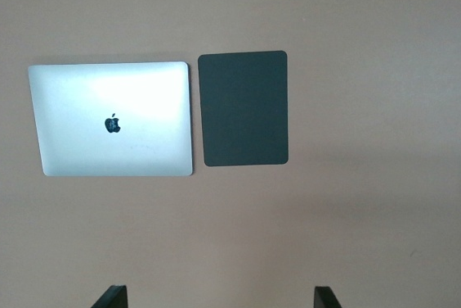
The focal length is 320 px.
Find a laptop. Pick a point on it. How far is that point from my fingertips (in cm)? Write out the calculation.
Where the fingertips would meet: pixel (220, 302), depth: about 16.4 cm
Laptop: pixel (115, 120), depth: about 60.5 cm
Forward = object depth - fingertip depth = 60.5 - 16.4 = 44.1 cm
Right of the fingertips: about -22.9 cm
Down from the fingertips: about -18.3 cm
Distance = sqrt(forward^2 + right^2 + down^2) = sqrt(44.1^2 + (-22.9)^2 + (-18.3)^2) = 53.0 cm
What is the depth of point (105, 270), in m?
0.679
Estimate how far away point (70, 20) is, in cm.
57.3
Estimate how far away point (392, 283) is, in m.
0.666
